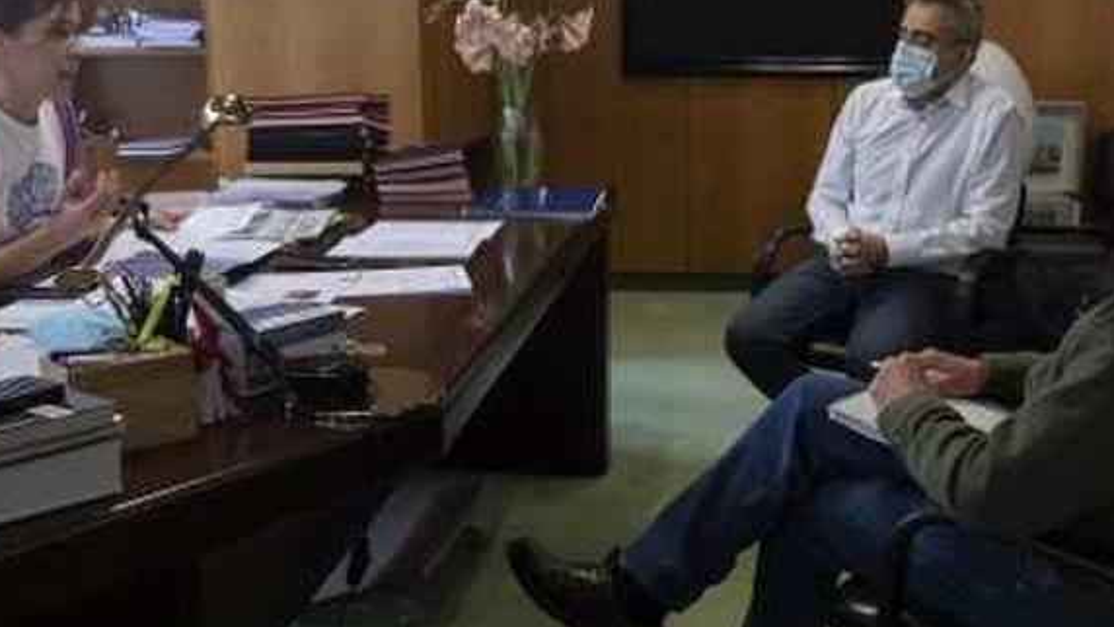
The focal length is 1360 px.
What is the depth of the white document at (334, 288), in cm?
203.9
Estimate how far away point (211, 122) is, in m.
1.887
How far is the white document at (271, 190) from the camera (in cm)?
279.3
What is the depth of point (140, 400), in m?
1.319
